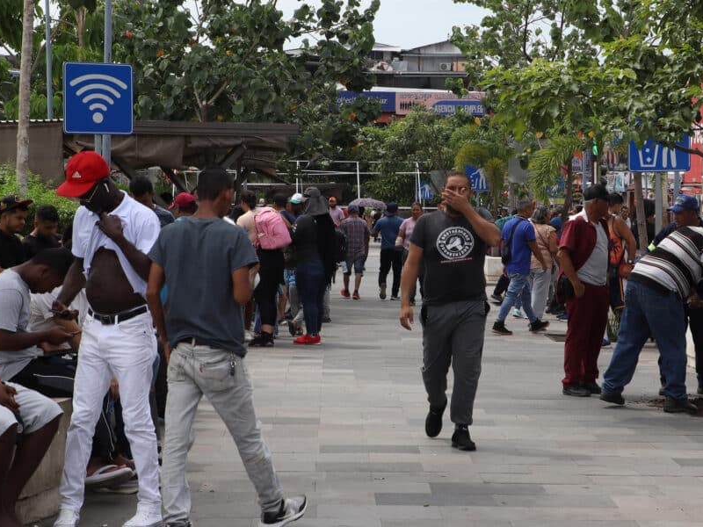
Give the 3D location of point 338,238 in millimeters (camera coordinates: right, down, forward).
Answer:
(-169, -333, 16829)

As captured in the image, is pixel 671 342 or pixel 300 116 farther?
pixel 300 116

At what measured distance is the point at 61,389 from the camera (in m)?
6.48

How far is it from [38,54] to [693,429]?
27.2 m

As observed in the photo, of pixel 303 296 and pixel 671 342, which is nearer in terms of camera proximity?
pixel 671 342

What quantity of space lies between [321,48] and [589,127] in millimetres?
13486

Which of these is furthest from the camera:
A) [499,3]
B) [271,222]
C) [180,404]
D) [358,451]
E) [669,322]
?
[499,3]

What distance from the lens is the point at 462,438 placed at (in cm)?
811

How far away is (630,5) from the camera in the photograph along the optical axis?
1294 cm

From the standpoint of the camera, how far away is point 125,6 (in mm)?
22830

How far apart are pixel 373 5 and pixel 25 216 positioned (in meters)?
14.2

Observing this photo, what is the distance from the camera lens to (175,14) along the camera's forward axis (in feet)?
70.6

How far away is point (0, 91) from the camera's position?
39.6 metres

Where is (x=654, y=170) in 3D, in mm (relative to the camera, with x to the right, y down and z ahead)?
(3590, -1099, 14985)

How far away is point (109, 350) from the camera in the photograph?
5.88 m

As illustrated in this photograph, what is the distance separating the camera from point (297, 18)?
22.6 m

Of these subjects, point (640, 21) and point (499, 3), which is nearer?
point (640, 21)

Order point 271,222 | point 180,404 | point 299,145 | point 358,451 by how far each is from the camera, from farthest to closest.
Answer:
point 299,145
point 271,222
point 358,451
point 180,404

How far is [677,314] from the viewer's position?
31.3 ft

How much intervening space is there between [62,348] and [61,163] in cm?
1134

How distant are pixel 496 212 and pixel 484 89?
22.7 meters

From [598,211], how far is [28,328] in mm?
5430

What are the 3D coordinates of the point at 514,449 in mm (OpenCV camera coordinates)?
(1056, 1204, 8191)
